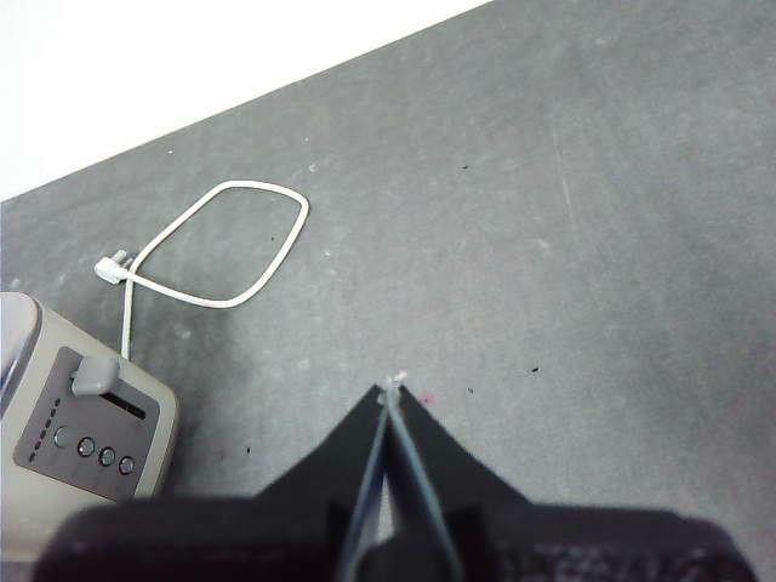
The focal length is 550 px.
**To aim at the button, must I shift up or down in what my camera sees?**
down

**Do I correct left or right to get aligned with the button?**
left

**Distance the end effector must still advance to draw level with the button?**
~199 millimeters

